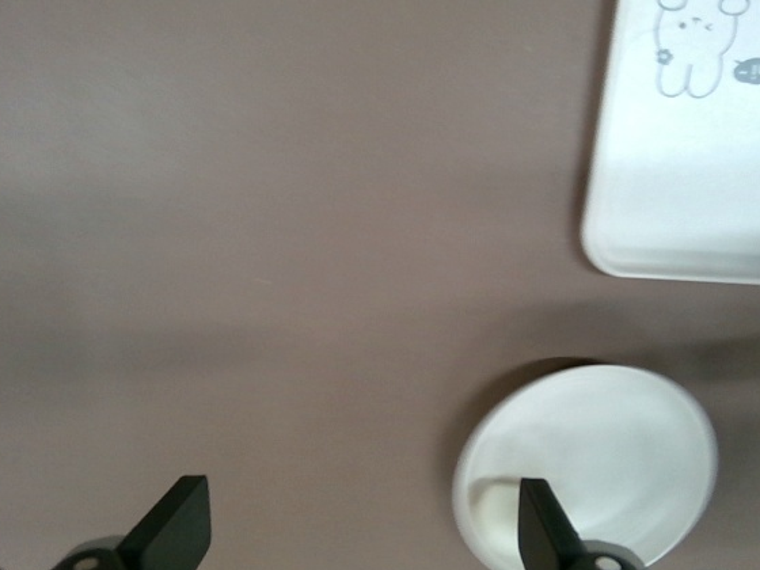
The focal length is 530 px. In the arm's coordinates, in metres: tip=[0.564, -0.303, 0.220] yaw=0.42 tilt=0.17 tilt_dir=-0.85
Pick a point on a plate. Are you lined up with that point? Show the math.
Plate: pixel (596, 467)
Where the gripper would land: (366, 319)
Gap right in the picture ≈ 0.183 m
Gap up in the picture ≈ -0.131 m
Picture right, in the arm's axes = (cos(yaw), sin(yaw)) = (cos(0.42), sin(0.42)) = (0.913, 0.408)
Picture up, in the arm's axes = (-sin(yaw), cos(yaw)) = (-0.408, 0.913)
Move = gap right * picture right + gap up * picture up = 0.183 * (0.913, 0.408) + (-0.131) * (-0.408, 0.913) = (0.221, -0.045) m
New position = tip + move = (0.564, -0.303) + (0.221, -0.045) = (0.785, -0.348) m
Distance to move = sqrt(0.221^2 + (-0.045)^2) = 0.226 m
Lined up (within 0.02 m)? 0.226 >= 0.02, so no
